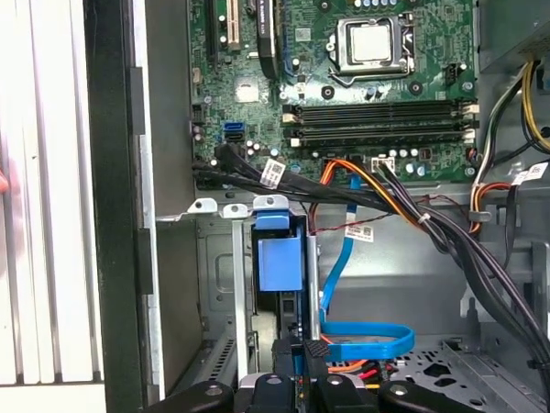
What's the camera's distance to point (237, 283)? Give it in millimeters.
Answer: 184 mm.
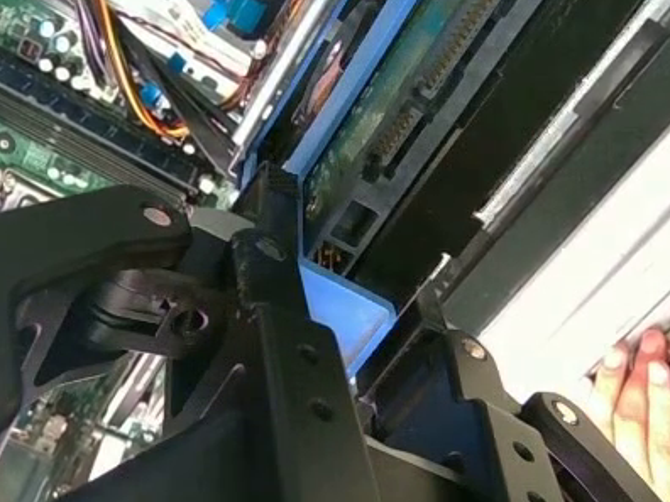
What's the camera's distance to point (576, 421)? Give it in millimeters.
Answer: 123 mm.
